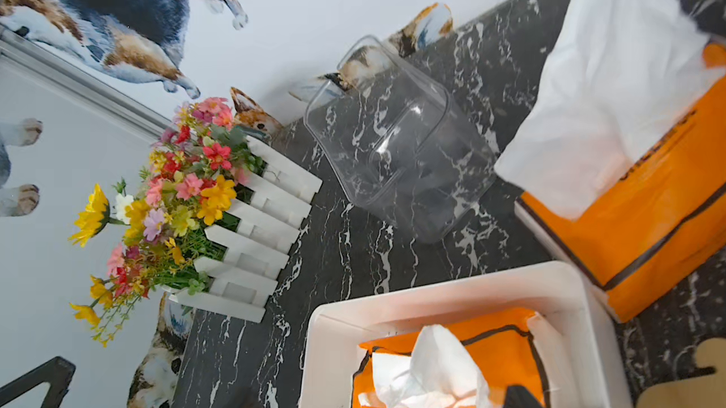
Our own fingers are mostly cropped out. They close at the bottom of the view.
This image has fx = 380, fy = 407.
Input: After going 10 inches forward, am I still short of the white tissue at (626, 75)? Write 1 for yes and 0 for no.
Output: 0
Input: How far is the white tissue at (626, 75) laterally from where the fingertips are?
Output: Right 5.3 inches
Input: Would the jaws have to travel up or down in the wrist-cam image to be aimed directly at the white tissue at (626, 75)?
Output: Up
